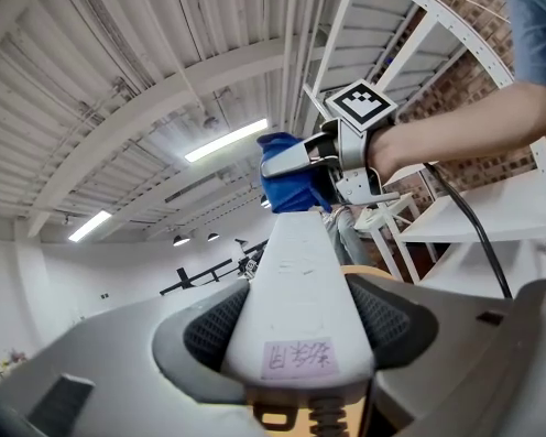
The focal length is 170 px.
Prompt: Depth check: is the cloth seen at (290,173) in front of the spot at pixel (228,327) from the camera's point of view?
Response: No

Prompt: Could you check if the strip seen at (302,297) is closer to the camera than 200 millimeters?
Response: Yes

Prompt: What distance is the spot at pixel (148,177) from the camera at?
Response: 2644 millimeters

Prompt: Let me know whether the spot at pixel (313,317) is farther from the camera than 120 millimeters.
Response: No

